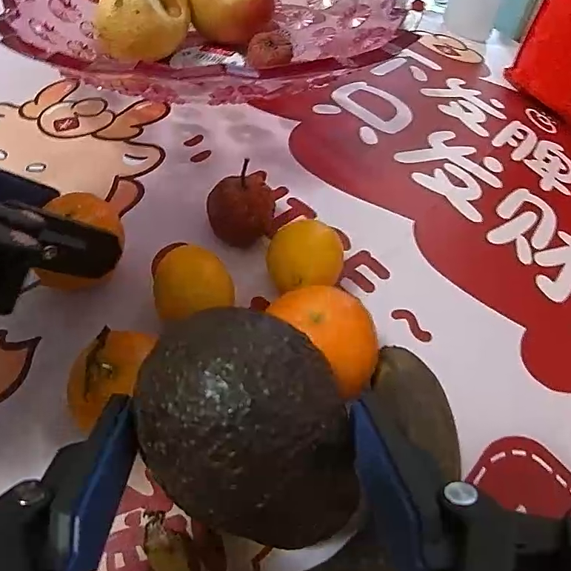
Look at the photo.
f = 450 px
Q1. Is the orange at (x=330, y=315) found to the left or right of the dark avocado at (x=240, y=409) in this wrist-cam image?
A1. Right.

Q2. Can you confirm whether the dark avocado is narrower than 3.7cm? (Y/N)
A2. N.

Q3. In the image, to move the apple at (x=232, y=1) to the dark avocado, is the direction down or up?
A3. Down.

